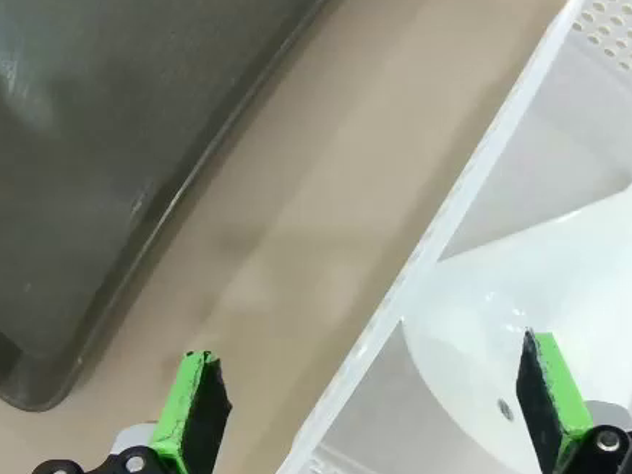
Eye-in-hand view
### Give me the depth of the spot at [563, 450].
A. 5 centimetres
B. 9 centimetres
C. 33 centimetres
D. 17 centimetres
B.

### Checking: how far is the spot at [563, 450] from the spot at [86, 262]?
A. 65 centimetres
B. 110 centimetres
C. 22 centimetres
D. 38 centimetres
C.

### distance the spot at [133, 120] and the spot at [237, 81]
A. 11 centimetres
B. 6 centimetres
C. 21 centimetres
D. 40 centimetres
B.

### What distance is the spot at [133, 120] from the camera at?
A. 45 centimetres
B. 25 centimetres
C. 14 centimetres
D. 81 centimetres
B.

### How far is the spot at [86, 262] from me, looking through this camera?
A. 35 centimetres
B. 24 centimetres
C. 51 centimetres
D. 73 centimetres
B.

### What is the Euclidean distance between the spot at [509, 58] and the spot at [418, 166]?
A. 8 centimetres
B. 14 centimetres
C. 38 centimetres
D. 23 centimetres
A.

